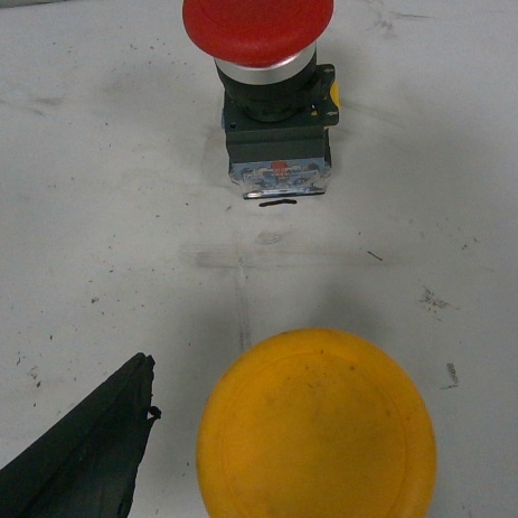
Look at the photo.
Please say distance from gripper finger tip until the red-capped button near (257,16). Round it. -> Around 8 centimeters to the red-capped button near (257,16).
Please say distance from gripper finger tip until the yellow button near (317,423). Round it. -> Around 3 centimeters to the yellow button near (317,423).
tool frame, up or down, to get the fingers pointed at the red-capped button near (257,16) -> Go up.
